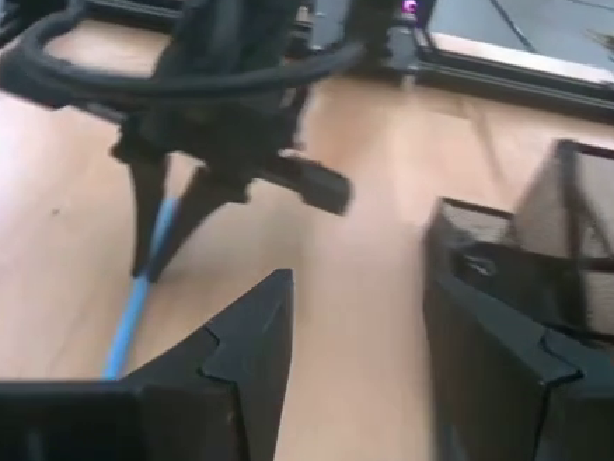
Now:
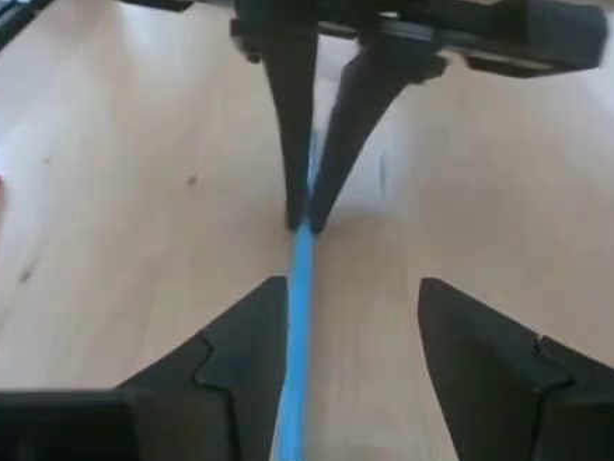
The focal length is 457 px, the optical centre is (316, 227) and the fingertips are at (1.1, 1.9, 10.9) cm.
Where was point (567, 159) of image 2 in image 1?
[338, 233]
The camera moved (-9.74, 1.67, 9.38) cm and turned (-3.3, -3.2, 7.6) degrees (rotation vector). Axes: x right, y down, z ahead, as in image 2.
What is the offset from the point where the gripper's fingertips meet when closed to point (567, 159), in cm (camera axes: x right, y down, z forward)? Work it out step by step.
Same point in image 1: (338, 233)
Lens distortion: small
Corrected for the turn = (338, 233) rotated by (3.3, 3.2, -7.6) degrees = (363, 202)
Shift in x = 363 - 567 = -204 px
Pixels from centre = 363 - 316 = 47 px
Depth = (focal length * move right - pixels from centre * move ahead) / shift = (457 * (-9.74) - 47 * 9.38) / (-204) = (-4451.18 - 440.86) / (-204) = -4892.04 / (-204) = 24.0 cm
Right of the camera = (x - centre x) * depth / focal length = (567 - 316) * 24.0 / 457 = 13.2 cm
Down from the camera = (y - centre y) * depth / focal length = (159 - 227) * 24.0 / 457 = -3.6 cm
From the fingertips = (right, down, depth) - fingertips = (13.2, -3.6, 24.0) - (1.1, 1.9, 10.9) = (12.1, -5.5, 13.1) cm
Between the fingers? no
